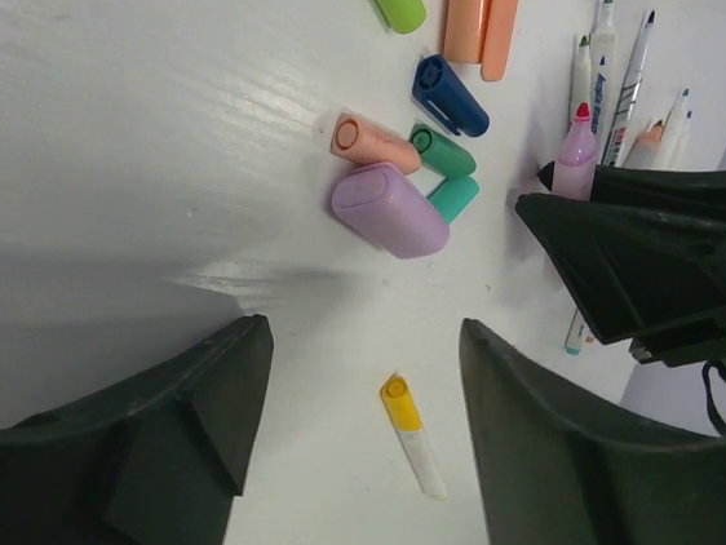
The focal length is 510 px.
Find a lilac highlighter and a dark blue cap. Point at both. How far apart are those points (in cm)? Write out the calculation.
Lilac highlighter: at (376, 200), depth ≈ 14.5 cm
Dark blue cap: at (439, 91), depth ≈ 16.3 cm
Gap in the image plane ≈ 4.3 cm
Depth gap = 16.3 - 14.5 = 1.8 cm
Distance = √(gap in the image plane² + depth gap²) = √(4.3² + 1.8²) = 4.7 cm
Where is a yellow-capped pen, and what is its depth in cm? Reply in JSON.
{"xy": [395, 395], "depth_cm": 21.9}
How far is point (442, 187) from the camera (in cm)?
19.7
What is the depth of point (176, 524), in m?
0.09
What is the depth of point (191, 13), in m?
0.11
